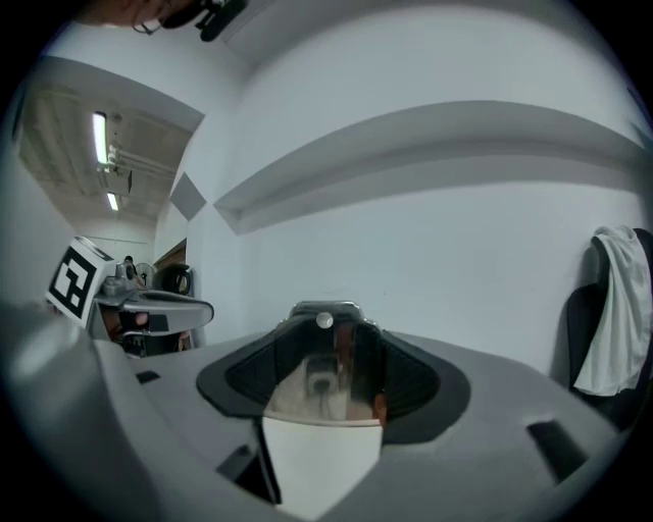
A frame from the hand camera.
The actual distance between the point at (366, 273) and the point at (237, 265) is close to 0.70 meters.
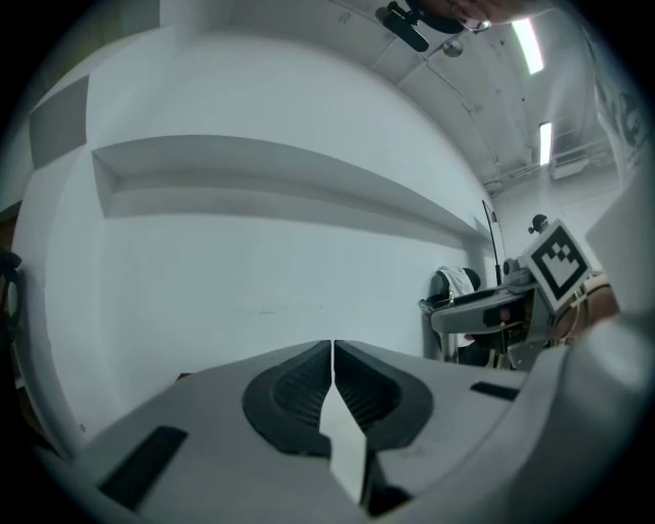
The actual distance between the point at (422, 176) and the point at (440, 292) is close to 0.64 meters.
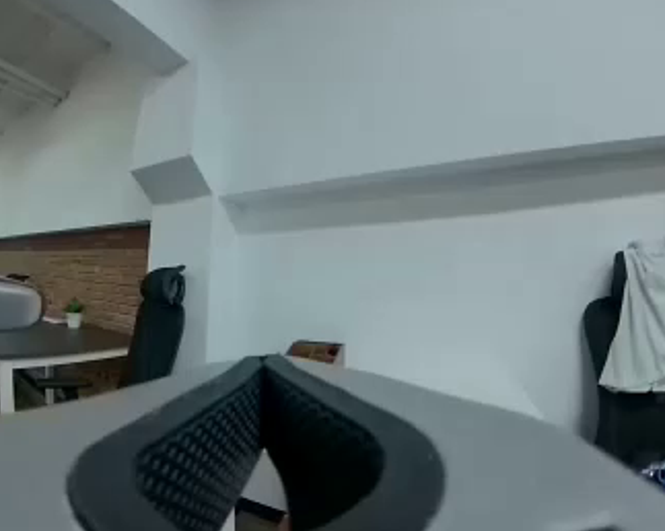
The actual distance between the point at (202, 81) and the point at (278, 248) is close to 0.87 meters.
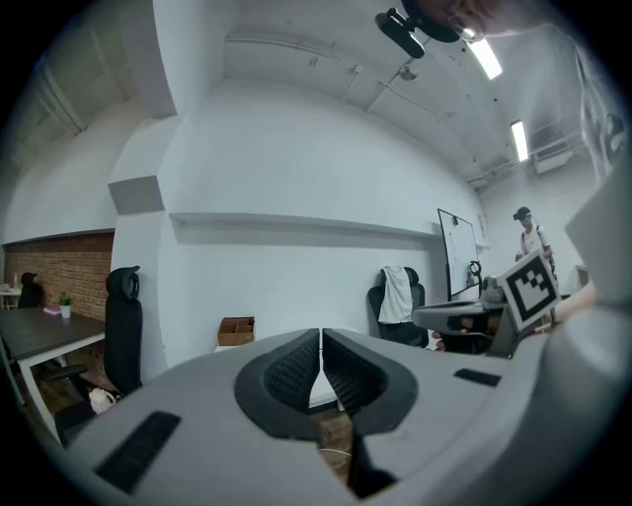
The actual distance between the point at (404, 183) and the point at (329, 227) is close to 0.99 meters.
